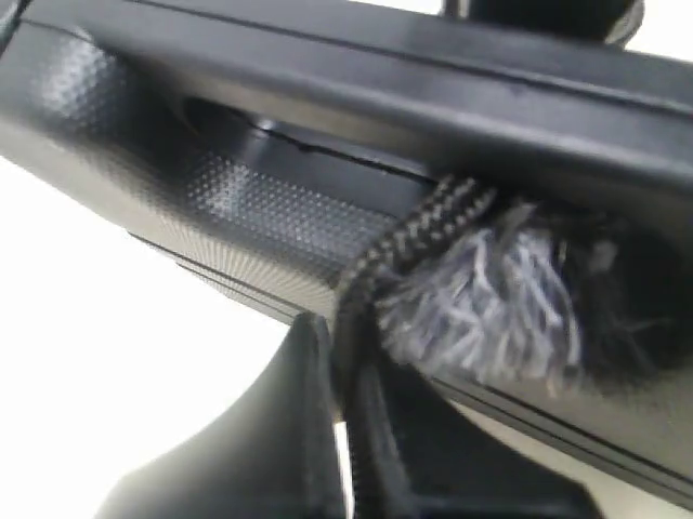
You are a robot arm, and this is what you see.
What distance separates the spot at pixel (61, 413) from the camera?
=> The distance between the lens and the spot at pixel (61, 413) is 33.7 cm.
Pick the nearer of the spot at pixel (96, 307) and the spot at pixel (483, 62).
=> Looking at the spot at pixel (96, 307) and the spot at pixel (483, 62), the camera sits closer to the spot at pixel (483, 62).
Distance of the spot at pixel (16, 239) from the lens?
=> From where the picture was taken, the spot at pixel (16, 239) is about 42.1 cm away.
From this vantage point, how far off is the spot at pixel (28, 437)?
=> The depth at the spot at pixel (28, 437) is 33.4 cm.
